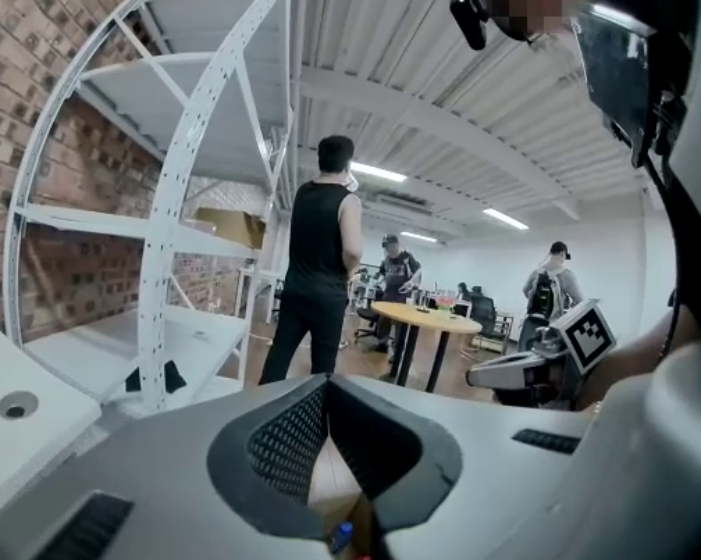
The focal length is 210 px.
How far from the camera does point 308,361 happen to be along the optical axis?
2078mm

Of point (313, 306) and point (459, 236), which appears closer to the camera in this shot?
point (313, 306)

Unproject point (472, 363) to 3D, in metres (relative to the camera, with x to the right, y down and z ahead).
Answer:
(1.774, 1.225, 2.784)

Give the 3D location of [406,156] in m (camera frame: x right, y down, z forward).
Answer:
(0.933, -1.968, 3.011)

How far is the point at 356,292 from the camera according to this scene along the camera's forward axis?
5762mm

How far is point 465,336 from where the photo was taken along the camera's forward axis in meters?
4.34

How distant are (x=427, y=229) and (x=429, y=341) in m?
2.61

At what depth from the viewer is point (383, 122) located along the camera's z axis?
2305 mm

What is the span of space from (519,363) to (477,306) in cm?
343.4

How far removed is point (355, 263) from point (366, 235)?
3.75 m

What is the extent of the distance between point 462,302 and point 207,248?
5168 millimetres

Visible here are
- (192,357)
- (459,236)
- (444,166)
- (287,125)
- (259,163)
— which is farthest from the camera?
(459,236)

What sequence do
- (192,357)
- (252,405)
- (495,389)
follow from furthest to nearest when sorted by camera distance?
1. (192,357)
2. (495,389)
3. (252,405)

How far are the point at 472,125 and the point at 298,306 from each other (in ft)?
9.17

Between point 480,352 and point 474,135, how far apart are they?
3.38 metres

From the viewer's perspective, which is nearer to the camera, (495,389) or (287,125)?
(495,389)

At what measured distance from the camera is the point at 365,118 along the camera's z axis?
227.3 centimetres

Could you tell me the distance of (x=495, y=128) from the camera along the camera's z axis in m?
1.94

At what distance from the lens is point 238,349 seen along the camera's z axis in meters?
1.95

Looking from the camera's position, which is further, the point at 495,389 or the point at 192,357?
the point at 192,357

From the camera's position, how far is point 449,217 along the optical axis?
179.48 inches

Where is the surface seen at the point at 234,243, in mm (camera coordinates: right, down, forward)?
(-390, -119, 637)

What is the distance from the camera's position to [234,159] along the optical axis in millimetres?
755
